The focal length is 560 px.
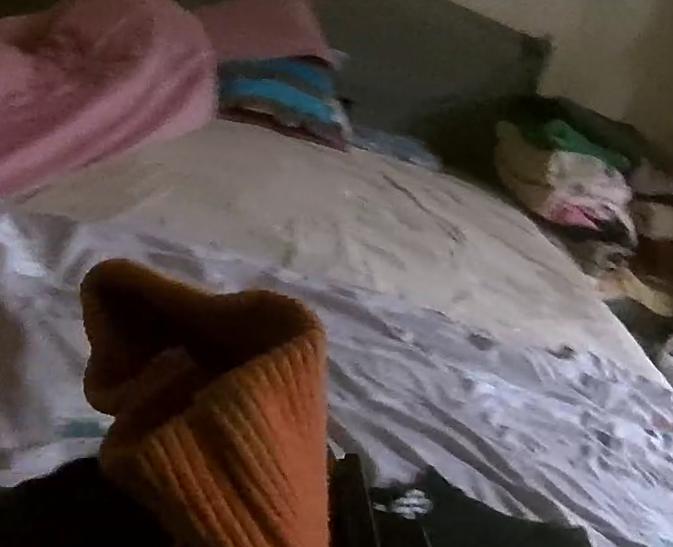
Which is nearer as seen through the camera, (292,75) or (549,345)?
(549,345)

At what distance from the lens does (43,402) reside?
36.4cm

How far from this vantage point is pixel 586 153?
65.23 inches

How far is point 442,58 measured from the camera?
193.7cm

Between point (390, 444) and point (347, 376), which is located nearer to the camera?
point (390, 444)

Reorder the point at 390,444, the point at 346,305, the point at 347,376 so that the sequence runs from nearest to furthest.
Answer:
the point at 390,444 < the point at 347,376 < the point at 346,305

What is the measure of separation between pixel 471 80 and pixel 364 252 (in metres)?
1.32

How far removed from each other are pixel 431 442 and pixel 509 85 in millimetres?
1828

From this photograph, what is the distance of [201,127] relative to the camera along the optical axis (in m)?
1.37

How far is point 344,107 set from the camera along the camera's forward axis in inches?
75.54

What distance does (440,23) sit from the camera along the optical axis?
1.92 m

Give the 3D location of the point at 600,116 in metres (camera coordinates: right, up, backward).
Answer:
(0.909, 0.558, -1.731)

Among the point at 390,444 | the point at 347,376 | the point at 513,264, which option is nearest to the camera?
the point at 390,444

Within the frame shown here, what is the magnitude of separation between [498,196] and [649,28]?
132.9 centimetres

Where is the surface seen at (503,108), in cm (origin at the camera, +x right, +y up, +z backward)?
(64.0, 64.0, -202.2)

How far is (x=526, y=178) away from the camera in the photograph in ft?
5.84

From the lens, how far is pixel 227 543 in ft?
0.23

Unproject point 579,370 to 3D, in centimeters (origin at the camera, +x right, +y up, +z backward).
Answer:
(35.3, -13.1, -74.7)

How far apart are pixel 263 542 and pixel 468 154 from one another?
2091 millimetres

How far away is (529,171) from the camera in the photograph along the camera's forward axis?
5.799ft

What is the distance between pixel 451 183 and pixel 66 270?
1.36 meters

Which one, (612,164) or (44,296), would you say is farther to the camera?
(612,164)

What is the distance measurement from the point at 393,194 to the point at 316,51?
0.56 meters
